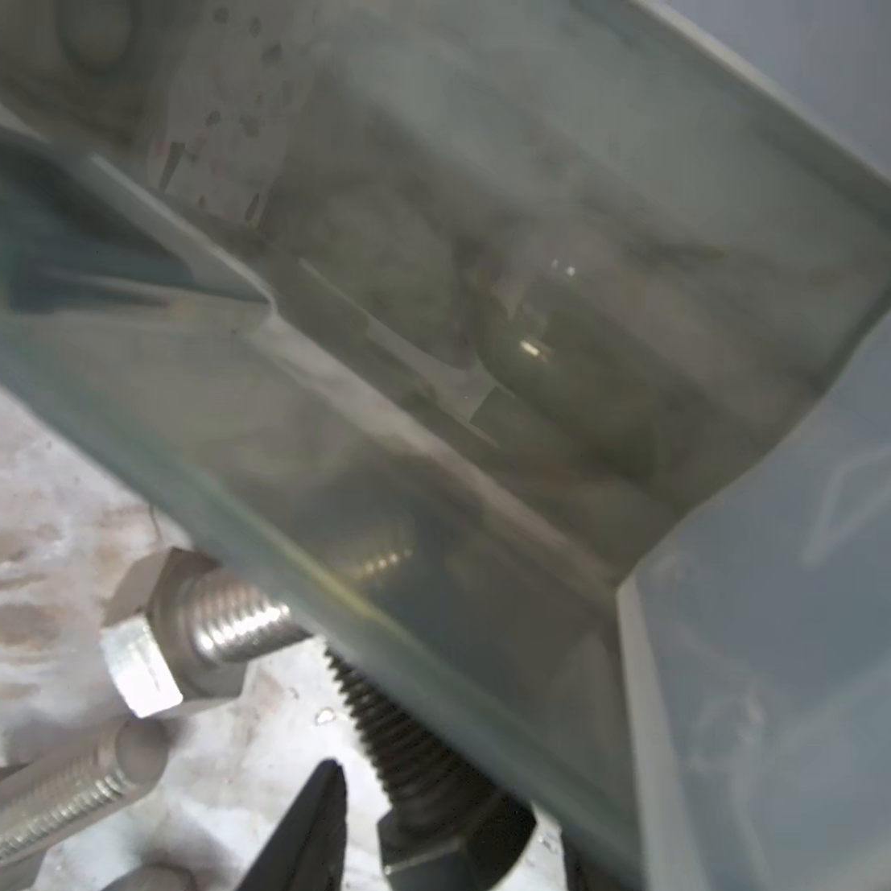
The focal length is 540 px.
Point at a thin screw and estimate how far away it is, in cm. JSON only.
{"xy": [92, 776], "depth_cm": 10.4}
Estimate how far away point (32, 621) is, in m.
0.12
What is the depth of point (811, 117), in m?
0.07
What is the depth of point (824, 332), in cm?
7.4
